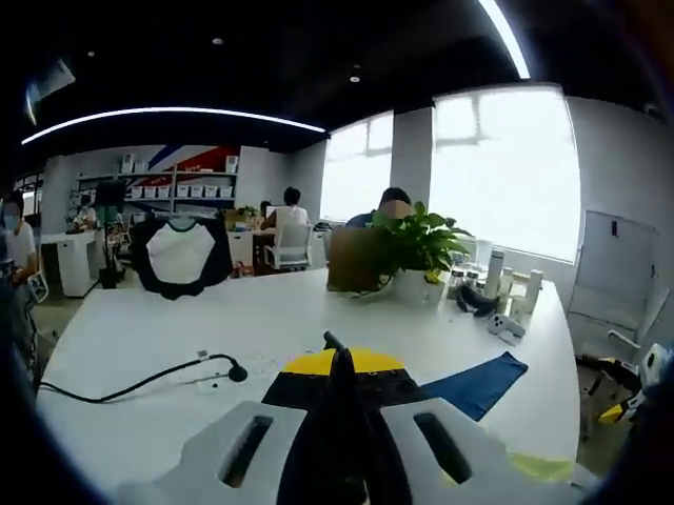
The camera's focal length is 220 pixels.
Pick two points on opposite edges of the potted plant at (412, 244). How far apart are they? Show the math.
True size ≈ 33.5 cm
Edge pixels: (376, 213), (442, 270)
Size in the image = √((442 - 376)² + (270 - 213)²) = 87 px
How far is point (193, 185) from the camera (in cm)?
371.0
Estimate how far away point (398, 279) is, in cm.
81.1
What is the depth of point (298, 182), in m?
4.972
